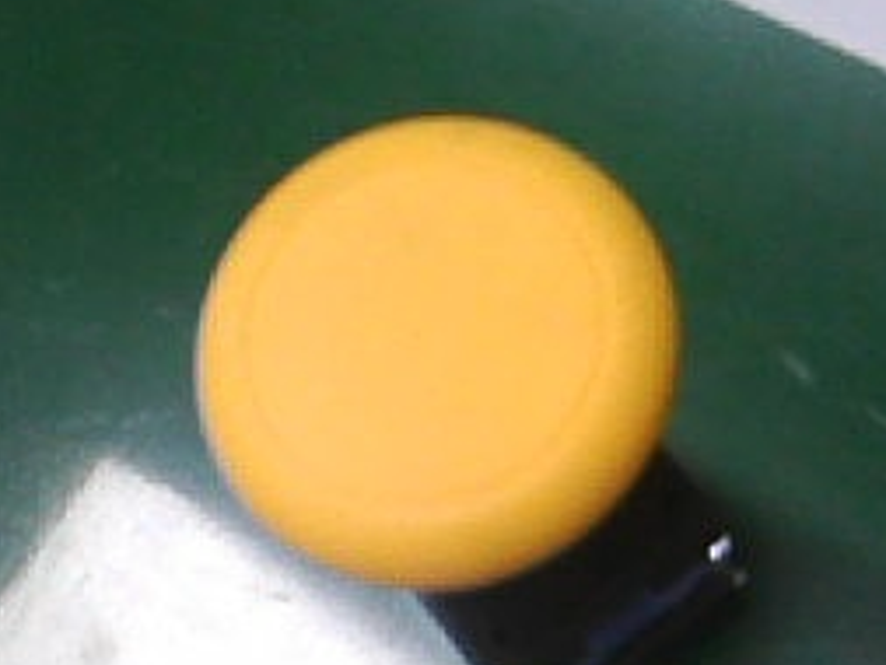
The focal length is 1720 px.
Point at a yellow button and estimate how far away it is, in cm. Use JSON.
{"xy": [443, 316], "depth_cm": 12.7}
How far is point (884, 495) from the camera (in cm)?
19.9
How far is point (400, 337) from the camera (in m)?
0.127
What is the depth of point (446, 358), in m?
0.126
